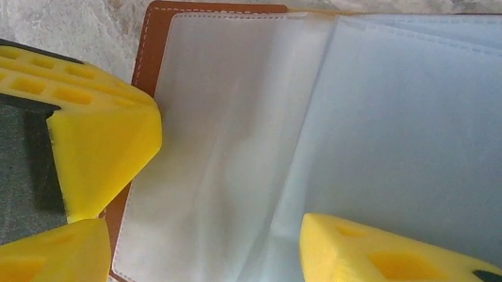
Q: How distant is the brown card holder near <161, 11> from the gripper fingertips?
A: 9.3 centimetres
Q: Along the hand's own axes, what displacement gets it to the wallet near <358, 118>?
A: 4.0 centimetres right / 2.5 centimetres up / 1.5 centimetres forward
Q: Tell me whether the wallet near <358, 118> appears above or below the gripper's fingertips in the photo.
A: above
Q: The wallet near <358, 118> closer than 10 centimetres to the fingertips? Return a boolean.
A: true
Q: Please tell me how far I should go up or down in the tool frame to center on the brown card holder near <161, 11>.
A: 3.8 centimetres up
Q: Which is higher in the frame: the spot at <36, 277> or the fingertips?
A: the fingertips
